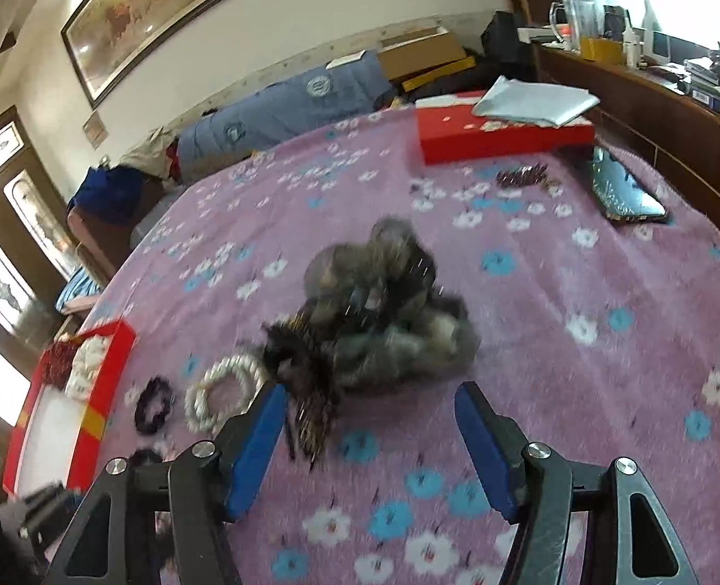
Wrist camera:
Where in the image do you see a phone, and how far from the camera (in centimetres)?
624,192, 23 cm

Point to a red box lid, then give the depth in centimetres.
501,136, 33 cm

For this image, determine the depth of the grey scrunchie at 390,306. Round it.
approx. 18 cm

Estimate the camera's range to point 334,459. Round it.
approx. 16 cm

